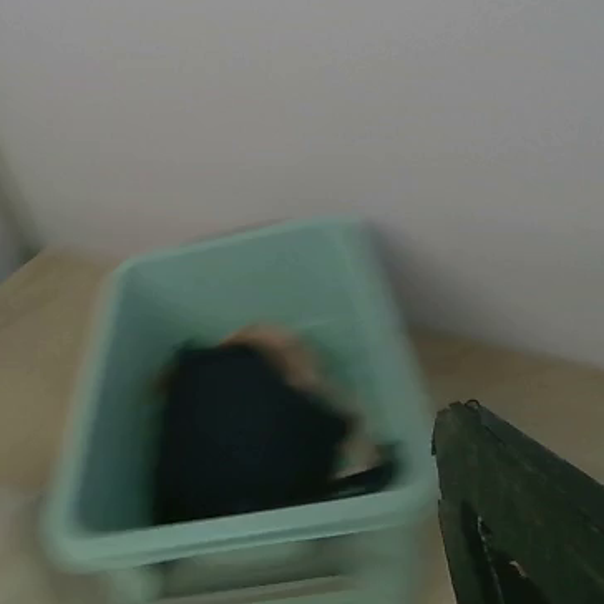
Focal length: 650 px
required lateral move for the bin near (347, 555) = Right.
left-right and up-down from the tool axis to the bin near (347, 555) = Right by 7.3 centimetres, then down by 24.2 centimetres.
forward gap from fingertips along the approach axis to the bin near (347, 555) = 16.0 centimetres.
